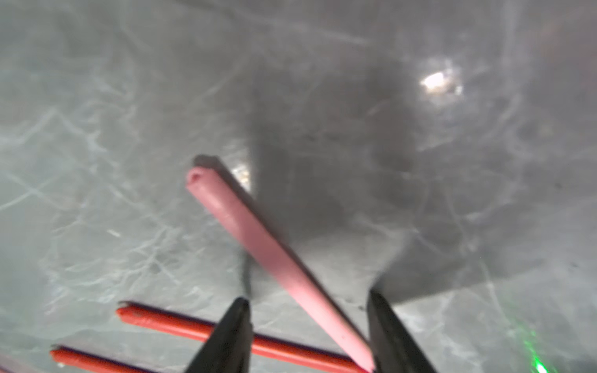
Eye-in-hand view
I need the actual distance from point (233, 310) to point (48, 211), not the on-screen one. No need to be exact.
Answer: Somewhere around 7 cm.
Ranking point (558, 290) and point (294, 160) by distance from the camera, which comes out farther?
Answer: The more distant is point (558, 290).
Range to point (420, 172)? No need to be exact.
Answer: 6 cm from the camera.
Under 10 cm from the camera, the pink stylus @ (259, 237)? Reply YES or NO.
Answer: YES
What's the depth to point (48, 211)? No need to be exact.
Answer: Approximately 8 cm.
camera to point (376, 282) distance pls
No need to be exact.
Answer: Roughly 9 cm from the viewpoint.
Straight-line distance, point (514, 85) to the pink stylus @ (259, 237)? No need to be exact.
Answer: It's about 7 cm.
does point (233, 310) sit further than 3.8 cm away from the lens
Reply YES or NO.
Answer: YES
